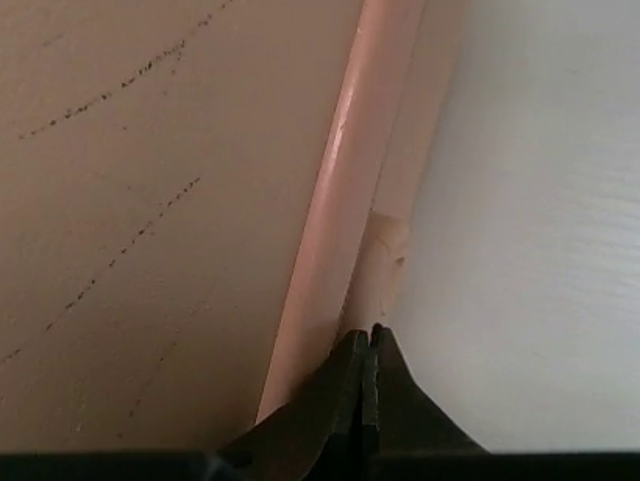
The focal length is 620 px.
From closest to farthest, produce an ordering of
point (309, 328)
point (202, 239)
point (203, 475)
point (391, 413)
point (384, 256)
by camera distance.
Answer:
1. point (203, 475)
2. point (391, 413)
3. point (202, 239)
4. point (309, 328)
5. point (384, 256)

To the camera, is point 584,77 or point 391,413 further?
point 584,77

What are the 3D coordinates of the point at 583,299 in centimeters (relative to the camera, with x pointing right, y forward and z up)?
(9.4, 21.1, -2.1)

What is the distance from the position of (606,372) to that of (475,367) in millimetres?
47

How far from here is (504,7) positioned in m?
0.245

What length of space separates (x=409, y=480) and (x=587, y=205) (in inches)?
8.17

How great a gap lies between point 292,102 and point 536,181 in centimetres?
13.5

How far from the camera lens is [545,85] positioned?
0.231 m

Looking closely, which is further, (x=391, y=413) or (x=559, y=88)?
(x=559, y=88)

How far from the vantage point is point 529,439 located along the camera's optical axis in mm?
211

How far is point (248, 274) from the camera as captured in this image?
4.79 inches

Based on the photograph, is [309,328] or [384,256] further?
[384,256]

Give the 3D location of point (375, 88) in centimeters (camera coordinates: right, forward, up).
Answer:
(1.3, 13.8, 3.4)

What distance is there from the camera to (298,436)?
83 mm

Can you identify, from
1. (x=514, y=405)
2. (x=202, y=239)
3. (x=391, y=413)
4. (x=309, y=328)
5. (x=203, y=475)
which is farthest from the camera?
(x=514, y=405)

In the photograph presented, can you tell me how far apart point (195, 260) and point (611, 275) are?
158 mm

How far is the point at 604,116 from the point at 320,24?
0.458 feet

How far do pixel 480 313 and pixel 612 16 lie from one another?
0.404 ft

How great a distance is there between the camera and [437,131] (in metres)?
0.248

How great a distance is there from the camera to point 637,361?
199 mm

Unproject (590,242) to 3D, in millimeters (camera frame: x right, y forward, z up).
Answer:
(97, 213, -1)

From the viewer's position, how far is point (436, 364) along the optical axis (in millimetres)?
232

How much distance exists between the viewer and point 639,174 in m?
0.209
